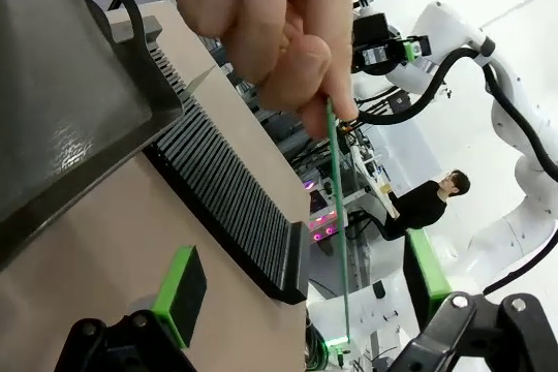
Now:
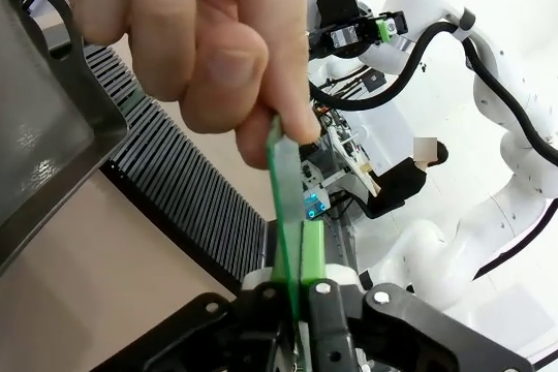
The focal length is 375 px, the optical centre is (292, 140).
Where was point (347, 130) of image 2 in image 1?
[370, 151]
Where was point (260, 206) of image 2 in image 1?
[286, 208]
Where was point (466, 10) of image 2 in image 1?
[487, 38]
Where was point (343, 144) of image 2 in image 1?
[365, 163]
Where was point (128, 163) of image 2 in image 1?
[173, 154]
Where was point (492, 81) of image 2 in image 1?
[508, 105]
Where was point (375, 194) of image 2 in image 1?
[393, 216]
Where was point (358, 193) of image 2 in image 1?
[376, 214]
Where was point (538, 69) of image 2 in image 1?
out of view
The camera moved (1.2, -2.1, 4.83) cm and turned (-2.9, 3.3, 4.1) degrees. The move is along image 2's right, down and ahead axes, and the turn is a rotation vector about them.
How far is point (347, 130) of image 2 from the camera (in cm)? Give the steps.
In image 1: (370, 151)
Lens distortion: small
With the camera's turn undone = (370, 151) rotated by (2.9, -3.3, -4.1) degrees = (348, 127)
Shift in y = 127 - 130 = -3 px, too small to triangulate
Depth: about 267.6 cm
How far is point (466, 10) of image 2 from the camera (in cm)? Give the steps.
In image 1: (487, 38)
Lens distortion: too large to triangulate
Depth: about 56.1 cm
